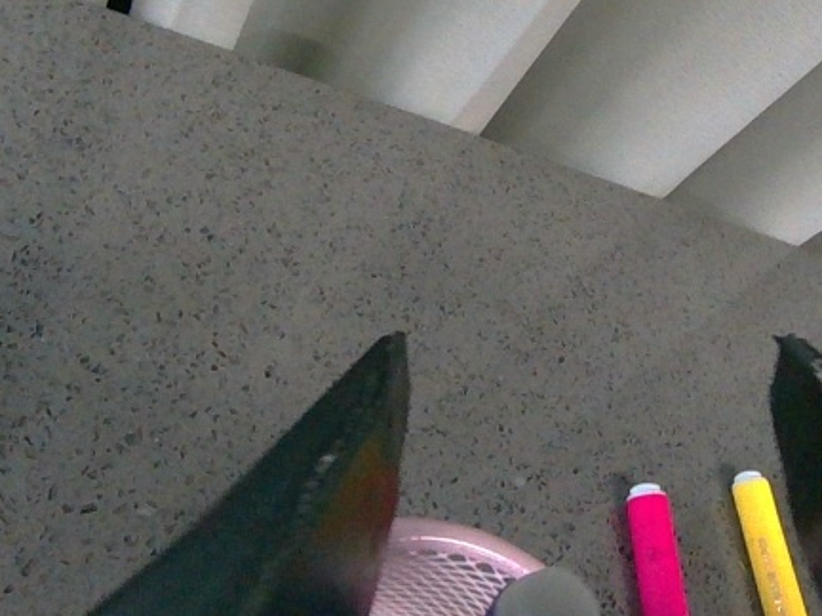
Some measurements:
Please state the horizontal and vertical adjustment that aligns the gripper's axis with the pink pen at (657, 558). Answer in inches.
right by 1.7 inches, down by 7.1 inches
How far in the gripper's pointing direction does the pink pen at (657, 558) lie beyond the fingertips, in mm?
approximately 98 millimetres
